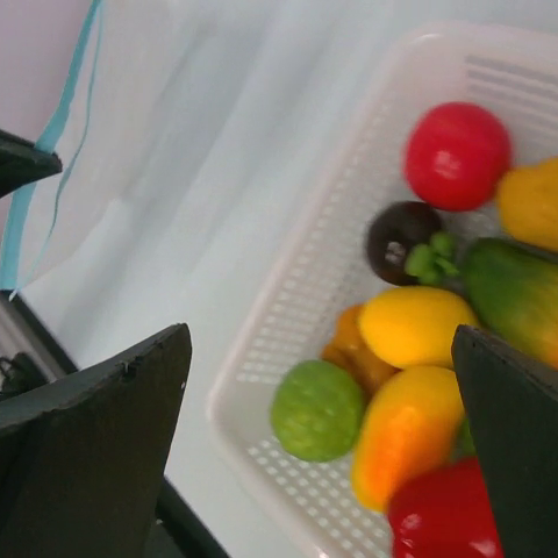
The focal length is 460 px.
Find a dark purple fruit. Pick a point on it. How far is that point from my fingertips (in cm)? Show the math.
Where the fingertips would meet: pixel (321, 328), depth ≈ 14.9 cm
Dark purple fruit: pixel (401, 238), depth ≈ 33.4 cm
Ahead = object depth − fingertip depth = 33.4 − 14.9 = 18.5 cm
Right of the fingertips ≈ 5.7 cm
Down from the fingertips ≈ -4.4 cm
Straight-line distance = √(ahead² + right² + down²) = √(18.5² + 5.7² + (-4.4)²) = 19.9 cm
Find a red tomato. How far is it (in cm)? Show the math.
Location: (456, 155)
Opposite edges: (428, 202), (485, 109)
Size in pixels = √((485 − 428)² + (202 − 109)²) = 109 px
Physical size ≈ 7.3 cm
Distance from the camera = focal length × physical size ÷ size in pixels = 460 × 7.3 ÷ 109 = 30.8 cm
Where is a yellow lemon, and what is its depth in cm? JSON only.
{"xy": [415, 327], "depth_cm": 31.6}
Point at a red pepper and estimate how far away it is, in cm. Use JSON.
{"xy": [446, 512], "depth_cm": 24.9}
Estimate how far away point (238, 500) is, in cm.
45.4
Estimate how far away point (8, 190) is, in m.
0.321
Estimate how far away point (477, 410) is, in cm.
12.7
